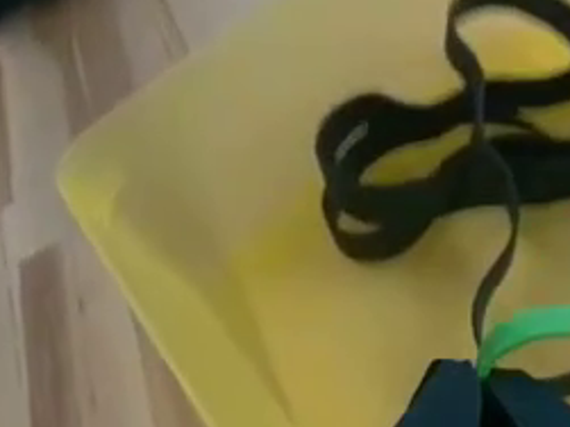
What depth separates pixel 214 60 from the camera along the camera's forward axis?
24.7 cm

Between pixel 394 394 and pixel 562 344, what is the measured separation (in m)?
0.051

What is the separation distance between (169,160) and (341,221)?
0.059 meters

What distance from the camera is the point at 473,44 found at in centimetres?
27.2

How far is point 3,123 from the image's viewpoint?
0.405m

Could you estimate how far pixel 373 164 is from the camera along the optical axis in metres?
0.266

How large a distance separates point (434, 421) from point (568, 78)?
0.190m

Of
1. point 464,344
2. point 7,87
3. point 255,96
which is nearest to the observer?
point 464,344

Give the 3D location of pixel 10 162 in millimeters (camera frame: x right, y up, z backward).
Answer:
(-127, 23, -378)

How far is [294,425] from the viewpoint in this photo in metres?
0.220

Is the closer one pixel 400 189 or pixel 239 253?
pixel 400 189

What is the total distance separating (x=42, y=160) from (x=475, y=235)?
0.724 ft

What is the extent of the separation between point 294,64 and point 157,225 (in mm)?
70

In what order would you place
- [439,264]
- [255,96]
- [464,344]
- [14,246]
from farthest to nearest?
[14,246]
[255,96]
[439,264]
[464,344]

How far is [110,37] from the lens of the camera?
416mm

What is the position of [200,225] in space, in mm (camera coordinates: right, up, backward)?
(-28, -5, -272)

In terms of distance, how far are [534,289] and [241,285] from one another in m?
0.103

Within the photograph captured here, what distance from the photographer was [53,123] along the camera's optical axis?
0.385 meters

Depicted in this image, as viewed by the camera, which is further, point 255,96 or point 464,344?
point 255,96

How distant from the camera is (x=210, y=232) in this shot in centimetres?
27.6

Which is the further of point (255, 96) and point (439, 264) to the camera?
point (255, 96)

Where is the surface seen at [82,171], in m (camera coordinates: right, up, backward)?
(-0.059, 0.012, -0.236)

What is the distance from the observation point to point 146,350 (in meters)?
0.265
